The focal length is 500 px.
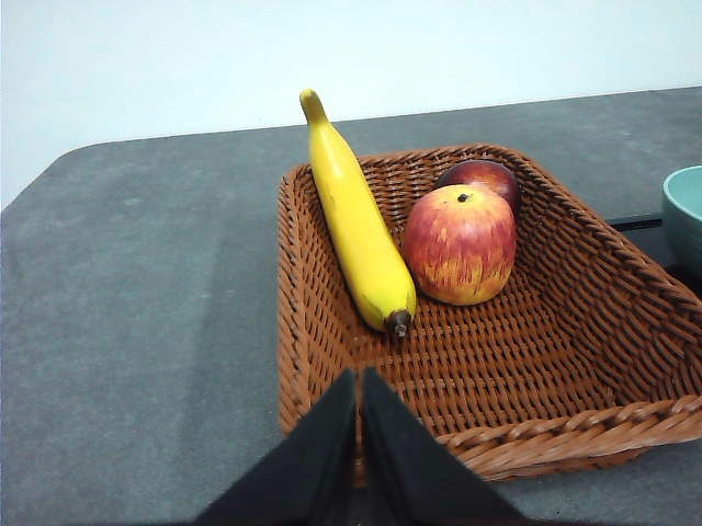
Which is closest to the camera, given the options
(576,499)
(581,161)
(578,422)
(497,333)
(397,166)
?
(578,422)

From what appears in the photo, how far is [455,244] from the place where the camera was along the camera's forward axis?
28.8cm

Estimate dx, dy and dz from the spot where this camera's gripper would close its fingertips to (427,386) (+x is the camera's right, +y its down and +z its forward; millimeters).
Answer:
(35, 36, 144)

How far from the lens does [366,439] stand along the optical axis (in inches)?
4.28

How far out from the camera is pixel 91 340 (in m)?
0.327

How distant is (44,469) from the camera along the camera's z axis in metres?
0.245

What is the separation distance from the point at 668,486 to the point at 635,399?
0.040 meters

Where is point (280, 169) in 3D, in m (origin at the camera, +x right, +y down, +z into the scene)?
(-0.090, -0.107, 0.565)

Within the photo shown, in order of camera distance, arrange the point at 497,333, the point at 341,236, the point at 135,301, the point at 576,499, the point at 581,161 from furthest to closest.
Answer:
the point at 581,161 → the point at 135,301 → the point at 341,236 → the point at 497,333 → the point at 576,499

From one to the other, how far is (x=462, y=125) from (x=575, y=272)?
404mm

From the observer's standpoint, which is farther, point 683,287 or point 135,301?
point 135,301

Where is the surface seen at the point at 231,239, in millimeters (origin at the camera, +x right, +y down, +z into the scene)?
(-110, -21, 431)

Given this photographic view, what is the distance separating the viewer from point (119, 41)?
61.2cm

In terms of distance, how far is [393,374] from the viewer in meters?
0.276

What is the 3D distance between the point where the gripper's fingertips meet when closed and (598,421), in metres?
0.105

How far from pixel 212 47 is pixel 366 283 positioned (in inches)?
19.15

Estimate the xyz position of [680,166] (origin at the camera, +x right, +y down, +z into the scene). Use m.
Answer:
(0.328, -0.100, 0.512)

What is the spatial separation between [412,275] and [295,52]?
448mm

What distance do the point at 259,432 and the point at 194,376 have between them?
0.061 meters

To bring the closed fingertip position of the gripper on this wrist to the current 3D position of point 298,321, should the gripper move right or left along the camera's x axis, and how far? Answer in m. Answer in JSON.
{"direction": "left", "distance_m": 0.030}

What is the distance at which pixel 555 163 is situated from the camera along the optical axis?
1.751ft

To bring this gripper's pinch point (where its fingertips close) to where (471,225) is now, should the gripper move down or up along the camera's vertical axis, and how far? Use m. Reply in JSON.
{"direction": "up", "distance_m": 0.052}

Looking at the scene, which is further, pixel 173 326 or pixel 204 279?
pixel 204 279

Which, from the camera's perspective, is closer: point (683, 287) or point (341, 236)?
point (683, 287)

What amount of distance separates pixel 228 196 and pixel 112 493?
0.325 meters

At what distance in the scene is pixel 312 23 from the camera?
0.630 meters

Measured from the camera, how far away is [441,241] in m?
0.291
